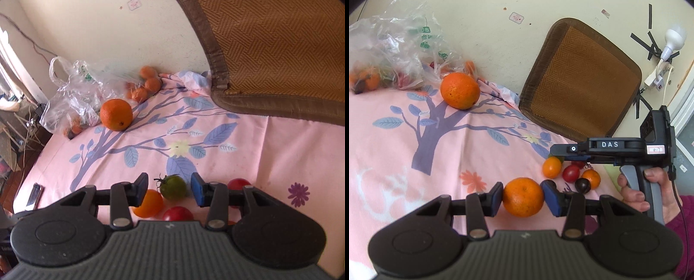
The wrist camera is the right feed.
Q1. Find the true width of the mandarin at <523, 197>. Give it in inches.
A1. Probably around 1.4 in.

